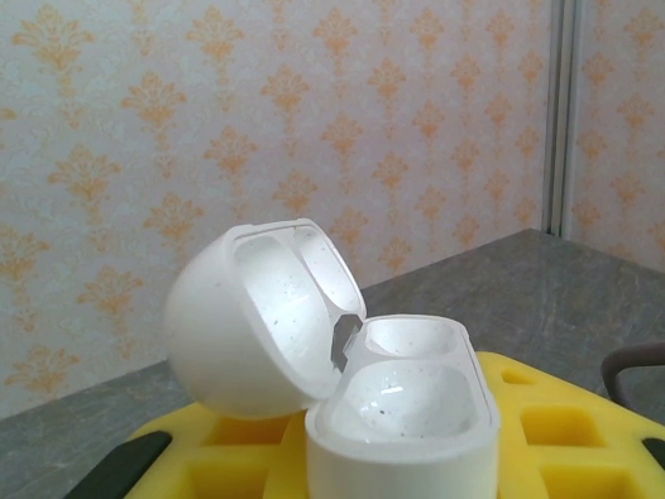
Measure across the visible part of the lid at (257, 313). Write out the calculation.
Actual size ≈ 2.2 cm
Edge pixels: (220, 238), (305, 409)
Size in pixels = sqrt((305 - 220)^2 + (409 - 238)^2) = 191 px
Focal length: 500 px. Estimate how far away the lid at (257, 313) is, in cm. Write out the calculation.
Depth = focal length * actual size / size in pixels = 500 * 2.2 / 191 = 5.8 cm
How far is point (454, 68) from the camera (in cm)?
72.0
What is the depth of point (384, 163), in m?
0.683
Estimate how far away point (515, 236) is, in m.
0.867
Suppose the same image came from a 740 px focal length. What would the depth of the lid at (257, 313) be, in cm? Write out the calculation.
Depth = focal length * actual size / size in pixels = 740 * 2.2 / 191 = 8.5 cm
